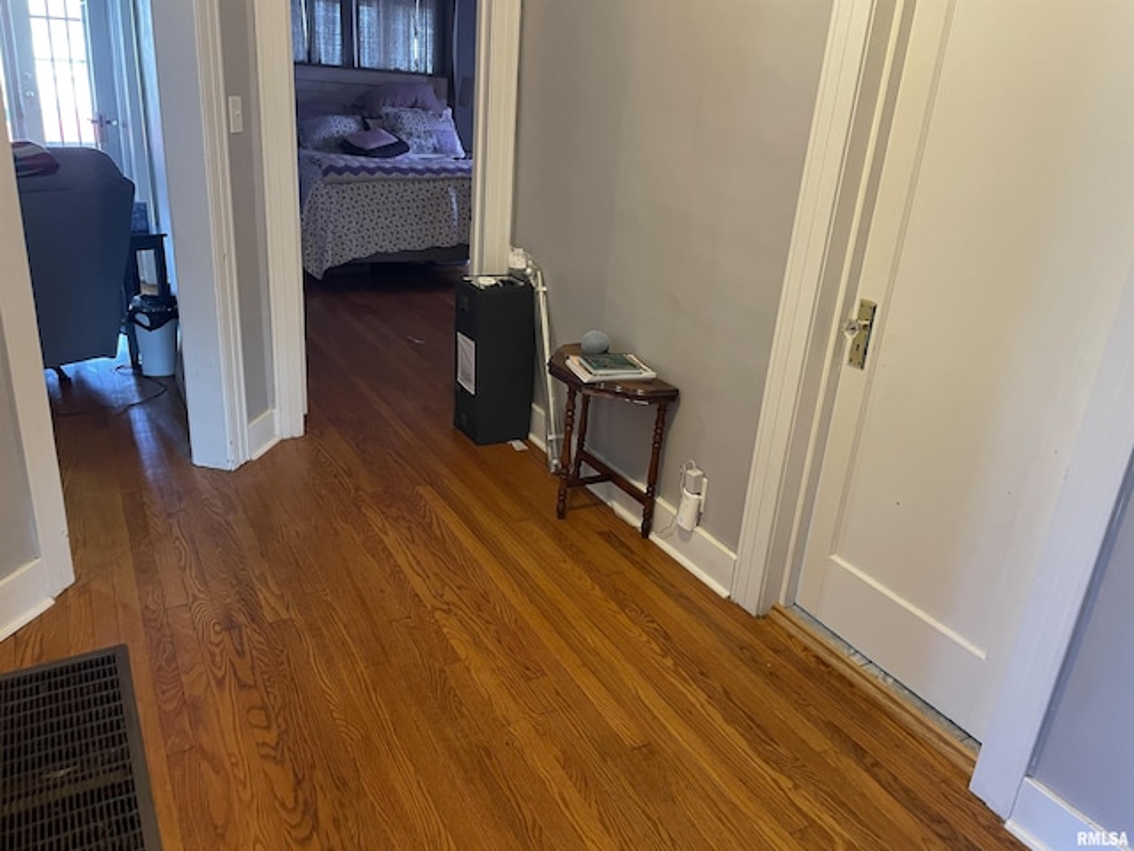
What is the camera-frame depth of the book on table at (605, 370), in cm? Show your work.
Opposite edges: (570, 370), (648, 366)
True size across the view ≈ 23.9 cm
Size in pixels = √((648 − 570)² + (370 − 366)²) = 78 px
Focal length ≈ 830 px
Depth = focal length × true size / size in pixels = 830 × 23.9 / 78 = 254.3 cm
